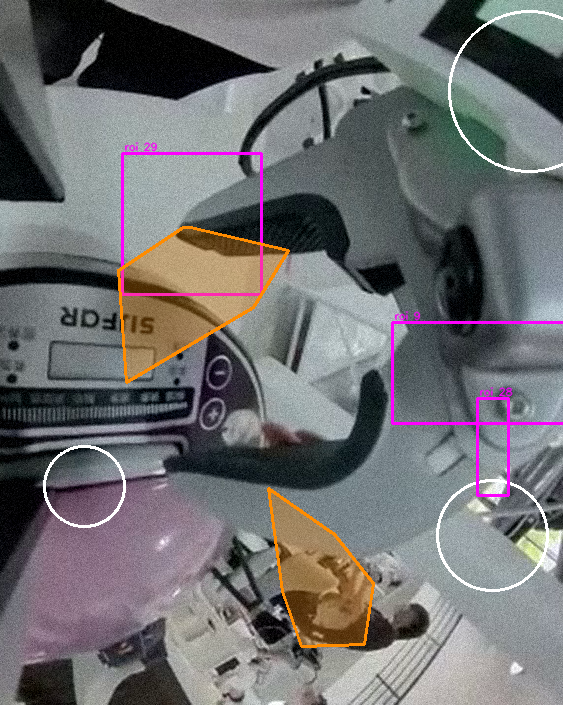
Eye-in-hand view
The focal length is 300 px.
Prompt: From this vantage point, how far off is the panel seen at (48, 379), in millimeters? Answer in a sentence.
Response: The camera's distance to the panel seen at (48, 379) comes out to 76 mm.

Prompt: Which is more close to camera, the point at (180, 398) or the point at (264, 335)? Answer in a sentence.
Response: In the comparison between the point at (180, 398) and the point at (264, 335), the closer to the camera is the point at (180, 398).

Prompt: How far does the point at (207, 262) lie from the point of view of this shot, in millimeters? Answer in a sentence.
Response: The camera sees the point at (207, 262) at a depth of 339 mm.

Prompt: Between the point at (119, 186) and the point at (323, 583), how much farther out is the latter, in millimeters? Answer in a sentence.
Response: The difference in camera distance, the point at (323, 583) minus the point at (119, 186), is 1113 mm.

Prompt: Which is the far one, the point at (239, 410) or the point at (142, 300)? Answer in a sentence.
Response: Of the point at (239, 410) and the point at (142, 300), the one sitting further away is the point at (239, 410).

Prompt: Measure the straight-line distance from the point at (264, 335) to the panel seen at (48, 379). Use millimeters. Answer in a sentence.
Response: In the real scene, the point at (264, 335) and the panel seen at (48, 379) are separated by 1760 mm, point to point.

